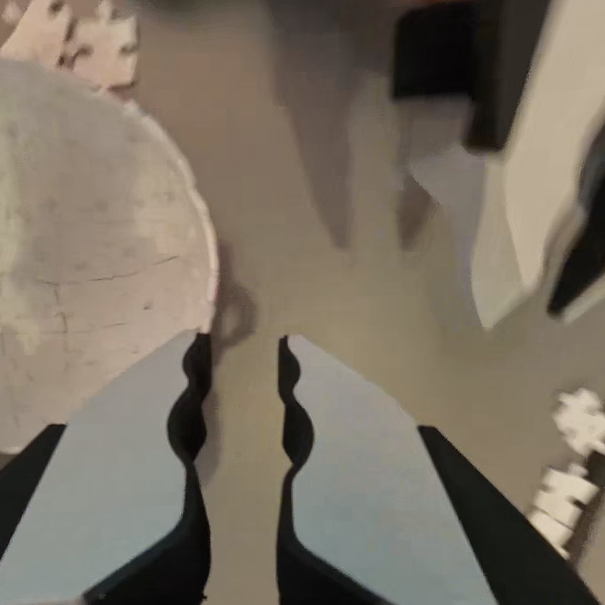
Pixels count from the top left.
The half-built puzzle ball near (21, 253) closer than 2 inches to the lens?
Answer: nope
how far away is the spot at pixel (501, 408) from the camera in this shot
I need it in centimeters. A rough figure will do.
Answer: About 28 centimeters.
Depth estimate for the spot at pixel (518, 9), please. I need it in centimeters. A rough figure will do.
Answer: I'd estimate 11 centimeters.
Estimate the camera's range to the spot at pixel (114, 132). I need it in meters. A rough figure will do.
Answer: Roughly 0.15 meters from the viewpoint.
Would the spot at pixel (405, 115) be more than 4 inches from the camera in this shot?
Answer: yep
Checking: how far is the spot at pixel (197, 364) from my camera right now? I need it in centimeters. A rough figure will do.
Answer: Looks like 11 centimeters.
